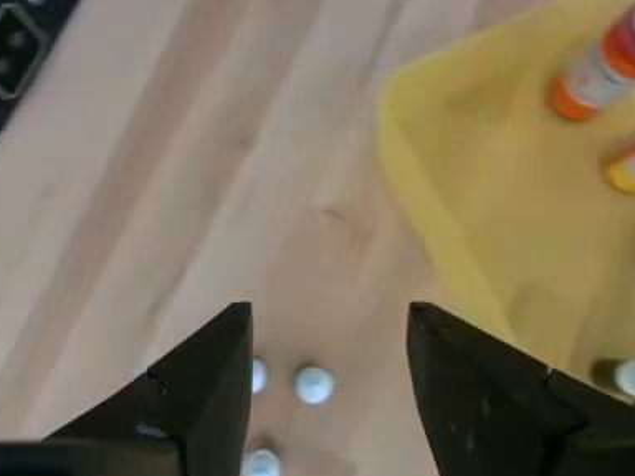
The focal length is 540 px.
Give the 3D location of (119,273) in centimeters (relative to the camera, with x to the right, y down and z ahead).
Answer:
(-11.4, 2.1, 30.5)

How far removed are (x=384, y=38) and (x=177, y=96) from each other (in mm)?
135

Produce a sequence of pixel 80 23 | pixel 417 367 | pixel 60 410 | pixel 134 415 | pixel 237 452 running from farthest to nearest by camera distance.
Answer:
1. pixel 80 23
2. pixel 60 410
3. pixel 417 367
4. pixel 237 452
5. pixel 134 415

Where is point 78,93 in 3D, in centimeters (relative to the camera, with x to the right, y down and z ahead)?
(-14.6, -8.8, 32.0)

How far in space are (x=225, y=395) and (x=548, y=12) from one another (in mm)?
324

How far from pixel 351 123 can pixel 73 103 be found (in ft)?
0.558

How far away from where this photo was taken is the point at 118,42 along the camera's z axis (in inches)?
12.92

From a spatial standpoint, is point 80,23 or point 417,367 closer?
point 417,367

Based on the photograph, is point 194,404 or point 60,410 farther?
point 60,410

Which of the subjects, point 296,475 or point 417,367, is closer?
point 417,367

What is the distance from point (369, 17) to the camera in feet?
1.129

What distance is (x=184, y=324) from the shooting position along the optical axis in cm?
30.3

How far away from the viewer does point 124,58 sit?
1.072 feet

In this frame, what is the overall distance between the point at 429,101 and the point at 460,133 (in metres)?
0.027

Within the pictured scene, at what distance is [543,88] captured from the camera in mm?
344

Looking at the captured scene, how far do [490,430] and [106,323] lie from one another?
265 mm

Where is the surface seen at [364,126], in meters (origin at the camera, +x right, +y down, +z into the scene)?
(0.028, -0.068, 0.331)

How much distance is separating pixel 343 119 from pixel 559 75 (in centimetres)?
13.4

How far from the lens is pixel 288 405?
30.0 cm

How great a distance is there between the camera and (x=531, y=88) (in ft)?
1.128

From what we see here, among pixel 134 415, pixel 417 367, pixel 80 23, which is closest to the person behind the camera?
pixel 134 415

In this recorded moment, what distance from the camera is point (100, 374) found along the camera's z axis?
0.294 meters

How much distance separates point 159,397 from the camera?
0.216ft
